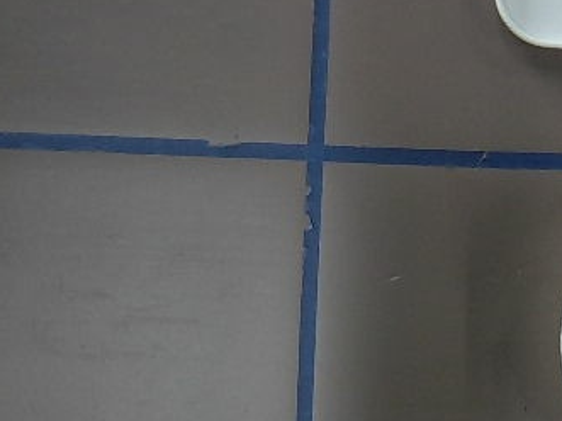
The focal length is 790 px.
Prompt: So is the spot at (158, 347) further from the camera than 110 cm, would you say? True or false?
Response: false

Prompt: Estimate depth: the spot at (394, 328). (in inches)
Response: 18.8 in

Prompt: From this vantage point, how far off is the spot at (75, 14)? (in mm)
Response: 487 mm

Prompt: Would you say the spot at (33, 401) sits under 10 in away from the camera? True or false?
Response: false

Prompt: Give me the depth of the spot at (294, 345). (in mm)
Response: 482 mm

